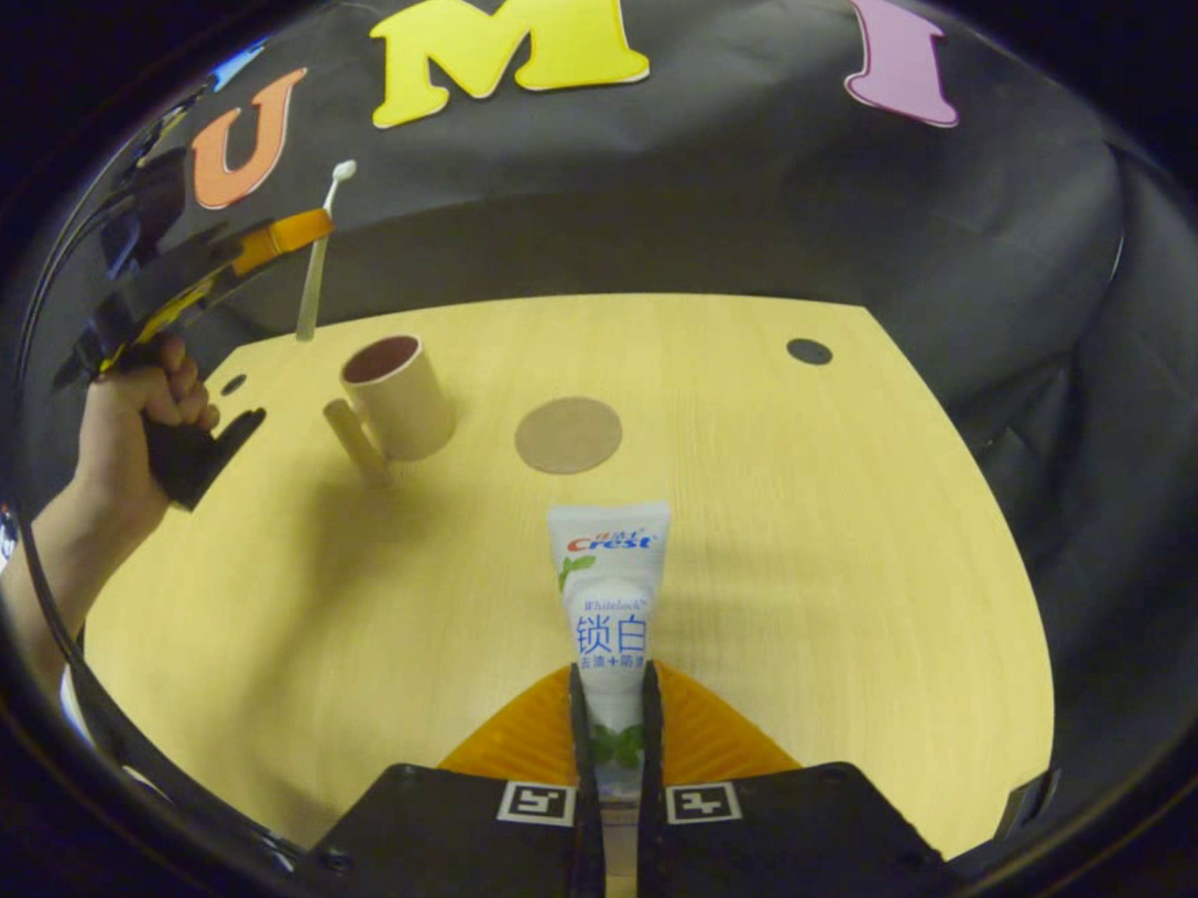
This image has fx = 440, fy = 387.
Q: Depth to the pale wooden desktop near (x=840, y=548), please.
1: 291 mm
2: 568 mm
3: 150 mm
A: 1
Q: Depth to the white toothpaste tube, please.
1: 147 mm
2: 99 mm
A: 1
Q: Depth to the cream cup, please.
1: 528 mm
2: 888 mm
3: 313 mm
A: 3
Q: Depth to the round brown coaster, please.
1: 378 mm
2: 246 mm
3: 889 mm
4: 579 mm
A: 1
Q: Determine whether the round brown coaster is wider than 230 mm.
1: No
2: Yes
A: 1
